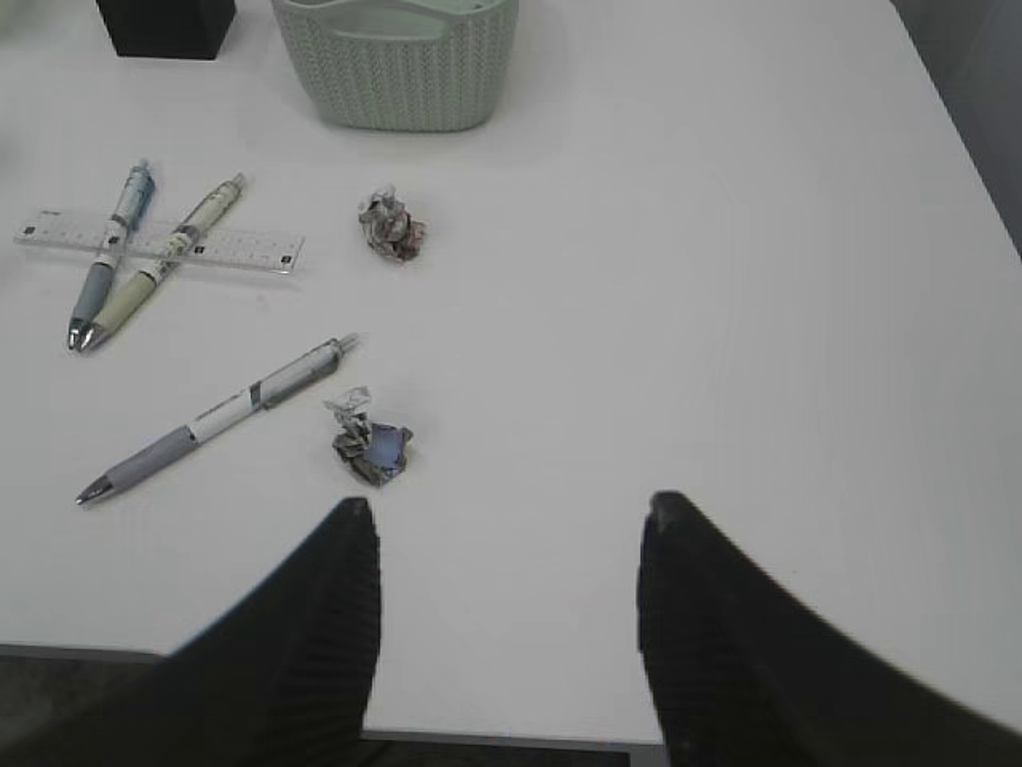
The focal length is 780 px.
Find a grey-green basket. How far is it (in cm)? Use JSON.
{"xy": [385, 64], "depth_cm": 47.5}
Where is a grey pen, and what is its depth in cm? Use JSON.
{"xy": [139, 187], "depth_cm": 47.8}
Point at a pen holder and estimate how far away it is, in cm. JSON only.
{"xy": [147, 27], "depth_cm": 55.9}
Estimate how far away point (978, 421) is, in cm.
40.5
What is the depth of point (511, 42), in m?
0.499
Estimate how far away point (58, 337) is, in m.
0.418
